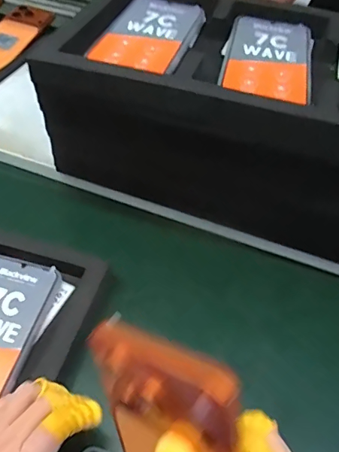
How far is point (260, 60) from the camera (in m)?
0.408
